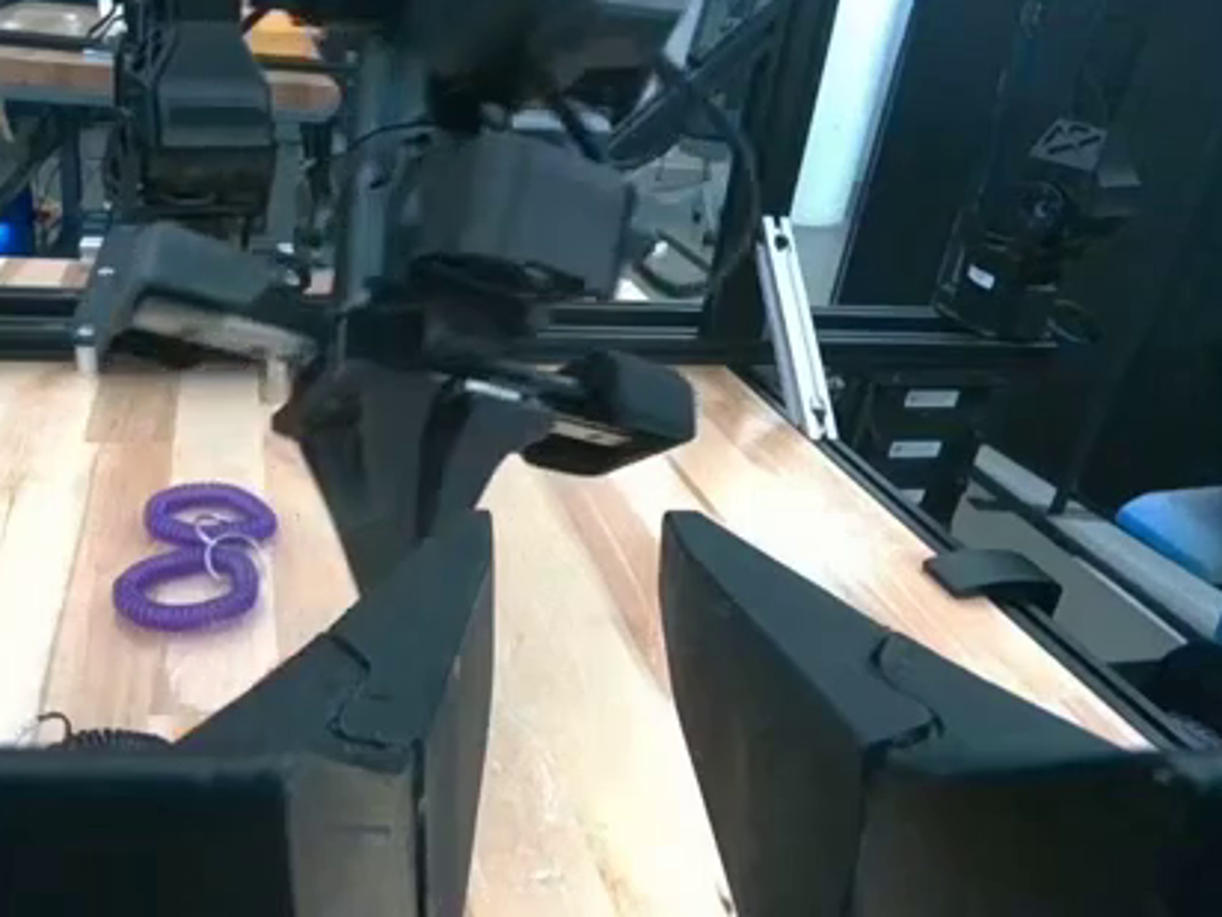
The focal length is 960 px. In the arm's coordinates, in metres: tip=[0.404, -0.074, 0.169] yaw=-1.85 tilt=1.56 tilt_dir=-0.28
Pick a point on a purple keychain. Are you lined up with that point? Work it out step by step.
Purple keychain: pixel (215, 541)
Going straight down, the gripper lands: below the picture
Gap right in the picture ~ -0.122 m
Gap up in the picture ~ 0.265 m
Picture right, in the arm's axes = (cos(yaw), sin(yaw)) = (cos(-1.85), sin(-1.85)) = (-0.276, -0.961)
Picture up, in the arm's axes = (-sin(yaw), cos(yaw)) = (0.961, -0.276)
Move = gap right * picture right + gap up * picture up = -0.122 * (-0.276, -0.961) + 0.265 * (0.961, -0.276) = (0.288, 0.044) m
Goal = tip + move = (0.404, -0.074) + (0.288, 0.044) = (0.692, -0.030) m
Distance to move = sqrt(0.288**2 + 0.044**2) = 0.291 m
Lined up (within 0.02 m)? 0.291 >= 0.02, so no
